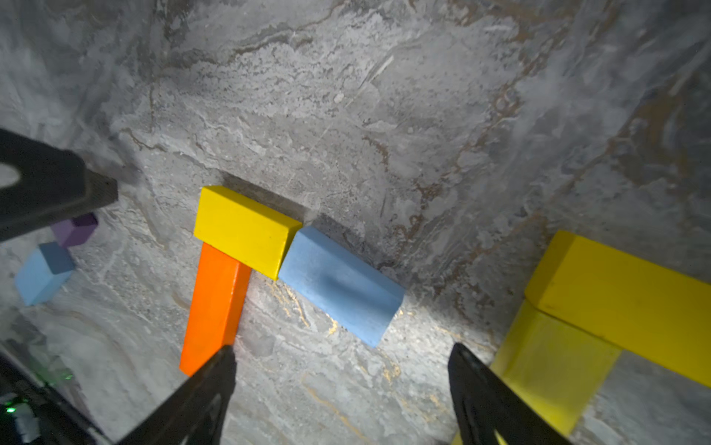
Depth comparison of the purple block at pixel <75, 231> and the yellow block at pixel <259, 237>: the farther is the purple block.
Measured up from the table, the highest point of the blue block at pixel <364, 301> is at 17 millimeters.
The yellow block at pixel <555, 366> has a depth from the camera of 97 millimeters.
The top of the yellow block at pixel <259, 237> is 16 millimeters above the table.
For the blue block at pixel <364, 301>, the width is 30 millimeters.
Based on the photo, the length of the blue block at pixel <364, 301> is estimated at 59 millimeters.
